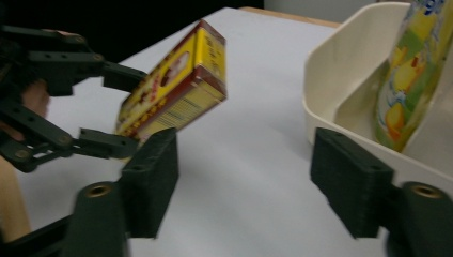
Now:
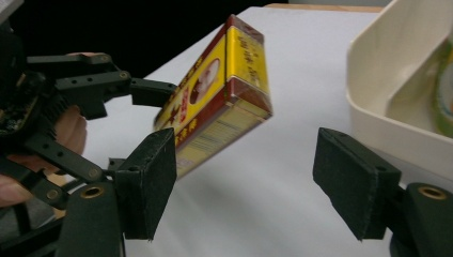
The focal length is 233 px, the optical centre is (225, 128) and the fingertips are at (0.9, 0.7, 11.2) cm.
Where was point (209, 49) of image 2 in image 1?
[181, 44]
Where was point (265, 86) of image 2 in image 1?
[223, 76]
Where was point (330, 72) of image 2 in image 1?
[291, 78]
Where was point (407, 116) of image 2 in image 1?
[352, 125]
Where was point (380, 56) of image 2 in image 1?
[334, 68]
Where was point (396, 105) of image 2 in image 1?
[344, 114]
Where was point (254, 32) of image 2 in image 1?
[219, 36]
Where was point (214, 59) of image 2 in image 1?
[184, 52]
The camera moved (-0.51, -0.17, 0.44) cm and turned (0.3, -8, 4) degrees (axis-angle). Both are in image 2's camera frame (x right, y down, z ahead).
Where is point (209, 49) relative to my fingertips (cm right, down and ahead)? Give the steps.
In image 1: (181, 44)
Lens distortion: small
With the camera's turn undone = (181, 44) rotated by (-0.3, 8, -4) degrees = (209, 49)
Disparity in x = 209 - 209 = 0 px, too small to triangulate
Depth ≈ 13.8 cm
Right of the camera = (x - centre x) * depth / focal length = (209 - 225) * 13.8 / 233 = -0.9 cm
Down from the camera = (y - centre y) * depth / focal length = (49 - 128) * 13.8 / 233 = -4.7 cm
From the fingertips = (right, down, depth) - fingertips = (-0.9, -4.7, 13.8) - (0.9, 0.7, 11.2) = (-1.8, -5.4, 2.6) cm
Between the fingers? no
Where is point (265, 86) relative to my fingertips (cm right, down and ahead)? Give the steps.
In image 1: (223, 76)
Lens distortion: small
With the camera's turn undone = (223, 76) rotated by (-0.3, 8, -4) degrees = (252, 76)
Disparity in x = 252 - 265 = -13 px
Pixels from centre = 252 - 225 = 27 px
Depth = (focal length * move right - pixels from centre * move ahead) / disparity = (233 * (-0.51) - 27 * 0.44) / (-13) = (-118.83 - 11.88) / (-13) = -130.71 / (-13) = 10.1 cm
Right of the camera = (x - centre x) * depth / focal length = (265 - 225) * 10.1 / 233 = 1.7 cm
Down from the camera = (y - centre y) * depth / focal length = (86 - 128) * 10.1 / 233 = -1.8 cm
From the fingertips = (right, down, depth) - fingertips = (1.7, -1.8, 10.1) - (0.9, 0.7, 11.2) = (0.8, -2.5, -1.1) cm
Between the fingers? no
